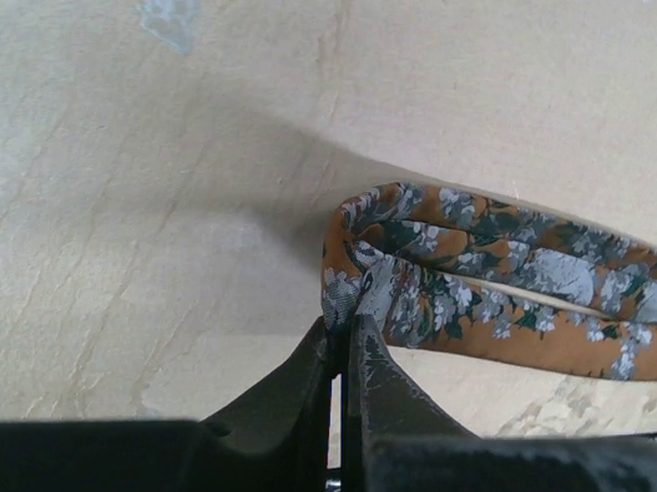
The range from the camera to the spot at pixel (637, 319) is 28.6 centimeters.
